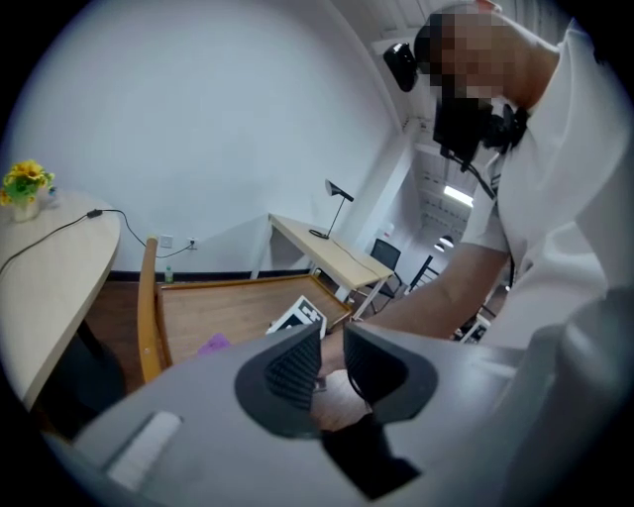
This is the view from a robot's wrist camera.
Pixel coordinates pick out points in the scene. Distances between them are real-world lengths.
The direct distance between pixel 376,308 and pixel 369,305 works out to 0.14 m.
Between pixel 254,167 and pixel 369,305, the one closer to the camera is pixel 254,167.
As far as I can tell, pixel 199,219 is 0.86 m from the camera.
